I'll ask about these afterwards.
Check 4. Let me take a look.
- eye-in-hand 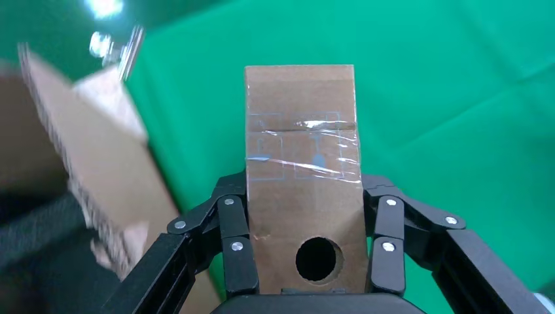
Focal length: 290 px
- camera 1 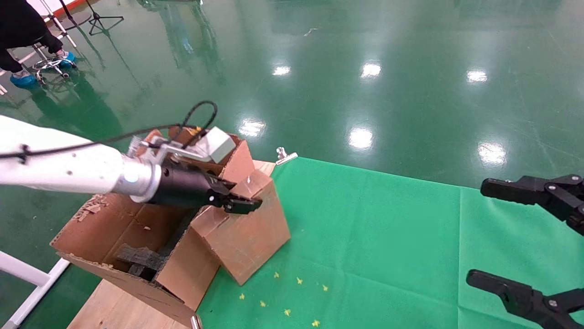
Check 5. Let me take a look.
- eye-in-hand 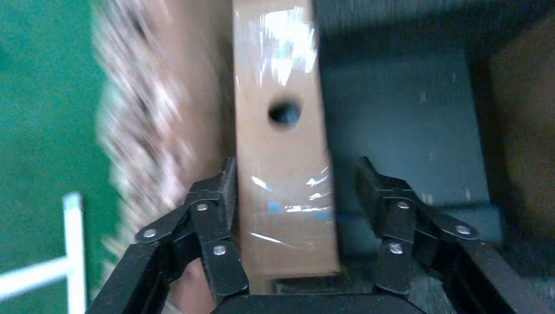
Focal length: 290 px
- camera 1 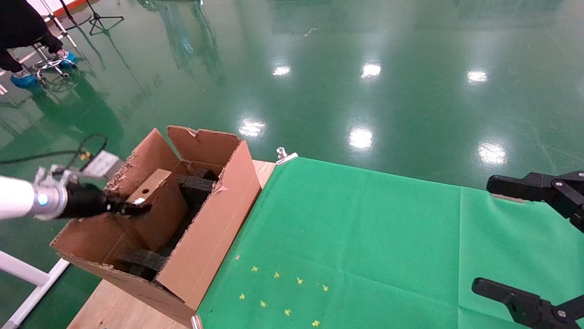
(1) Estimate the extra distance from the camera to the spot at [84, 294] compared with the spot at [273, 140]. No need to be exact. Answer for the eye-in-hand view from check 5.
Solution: 20 cm
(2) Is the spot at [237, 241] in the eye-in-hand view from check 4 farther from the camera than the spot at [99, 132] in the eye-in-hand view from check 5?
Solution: no
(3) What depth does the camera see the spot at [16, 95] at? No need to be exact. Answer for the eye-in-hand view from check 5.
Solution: 39 cm
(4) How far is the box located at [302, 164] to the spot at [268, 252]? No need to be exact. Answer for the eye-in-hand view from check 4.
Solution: 4 cm
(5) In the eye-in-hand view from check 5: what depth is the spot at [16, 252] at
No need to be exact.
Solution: 39 cm
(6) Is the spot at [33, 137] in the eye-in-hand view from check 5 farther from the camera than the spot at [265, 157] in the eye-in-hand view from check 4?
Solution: yes
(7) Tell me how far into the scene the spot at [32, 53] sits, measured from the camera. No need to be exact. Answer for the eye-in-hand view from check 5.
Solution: 39 cm
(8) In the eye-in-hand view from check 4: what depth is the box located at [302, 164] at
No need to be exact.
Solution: 13 cm
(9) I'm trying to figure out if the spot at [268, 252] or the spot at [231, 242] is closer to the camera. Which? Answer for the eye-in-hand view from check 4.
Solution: the spot at [231, 242]
